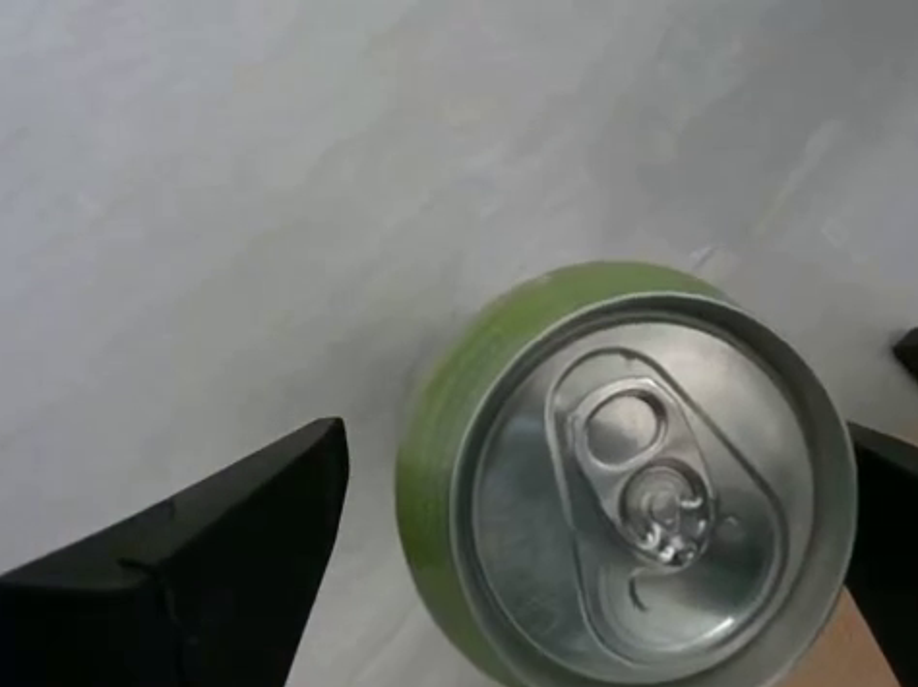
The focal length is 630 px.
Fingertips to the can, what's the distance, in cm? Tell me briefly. Measured from the fingertips, the can is 2.4 centimeters away.
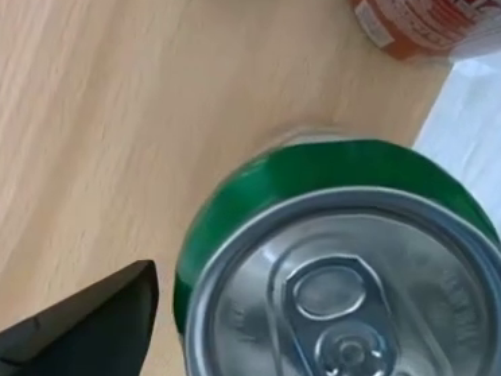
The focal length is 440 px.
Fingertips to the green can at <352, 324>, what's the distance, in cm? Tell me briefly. Measured from the fingertips, the green can at <352, 324> is 3.2 centimeters away.
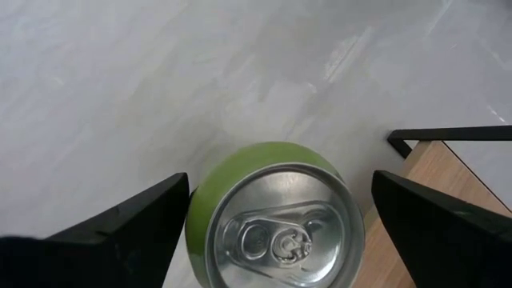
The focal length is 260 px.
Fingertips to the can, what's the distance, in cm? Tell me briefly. Measured from the fingertips, the can is 2.5 centimeters away.
